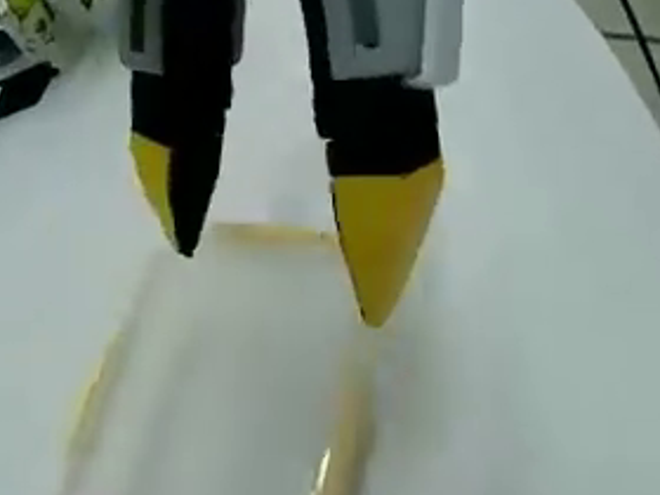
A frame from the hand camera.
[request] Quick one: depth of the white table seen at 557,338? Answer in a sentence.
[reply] In camera coordinates, the white table seen at 557,338 has a depth of 9.7 inches.
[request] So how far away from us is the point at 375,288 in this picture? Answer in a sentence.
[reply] From the lens, the point at 375,288 is about 5.2 inches away.
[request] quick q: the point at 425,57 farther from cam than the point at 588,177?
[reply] no
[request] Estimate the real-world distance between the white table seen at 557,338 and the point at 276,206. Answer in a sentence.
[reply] The vector from the white table seen at 557,338 to the point at 276,206 has a length of 7.6 inches.
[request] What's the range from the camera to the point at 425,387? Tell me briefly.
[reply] The depth of the point at 425,387 is 9.6 inches.
